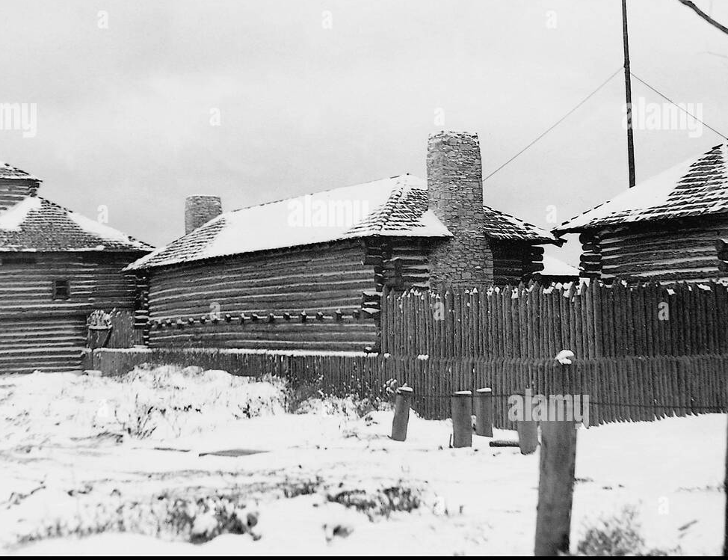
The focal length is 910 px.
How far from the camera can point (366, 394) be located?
1898 cm

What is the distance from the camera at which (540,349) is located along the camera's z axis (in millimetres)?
15772

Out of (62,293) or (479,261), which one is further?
(62,293)

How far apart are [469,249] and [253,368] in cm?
633

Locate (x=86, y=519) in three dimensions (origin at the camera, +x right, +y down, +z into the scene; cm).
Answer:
(-257, 221, 845)

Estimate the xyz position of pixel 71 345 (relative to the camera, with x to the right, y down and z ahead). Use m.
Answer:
(-10.82, 2.41, 33.51)

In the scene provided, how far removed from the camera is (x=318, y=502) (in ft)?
30.0

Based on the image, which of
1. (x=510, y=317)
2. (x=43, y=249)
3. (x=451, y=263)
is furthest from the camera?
(x=43, y=249)

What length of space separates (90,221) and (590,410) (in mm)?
24628

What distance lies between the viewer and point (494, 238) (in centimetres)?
2330

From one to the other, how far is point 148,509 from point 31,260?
25694 mm

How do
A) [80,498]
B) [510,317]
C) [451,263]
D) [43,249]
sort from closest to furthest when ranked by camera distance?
[80,498] → [510,317] → [451,263] → [43,249]

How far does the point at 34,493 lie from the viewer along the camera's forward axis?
964 centimetres

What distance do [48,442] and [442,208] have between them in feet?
38.2

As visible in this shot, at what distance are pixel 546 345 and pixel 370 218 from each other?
7.49 meters

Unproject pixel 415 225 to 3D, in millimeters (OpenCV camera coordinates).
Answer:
(1218, -1303, 21815)

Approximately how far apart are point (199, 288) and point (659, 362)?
15883mm

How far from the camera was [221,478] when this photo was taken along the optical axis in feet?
36.1

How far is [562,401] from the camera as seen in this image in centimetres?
1499

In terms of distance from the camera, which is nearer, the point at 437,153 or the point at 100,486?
the point at 100,486

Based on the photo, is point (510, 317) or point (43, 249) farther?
point (43, 249)

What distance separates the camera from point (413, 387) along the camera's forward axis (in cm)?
1788
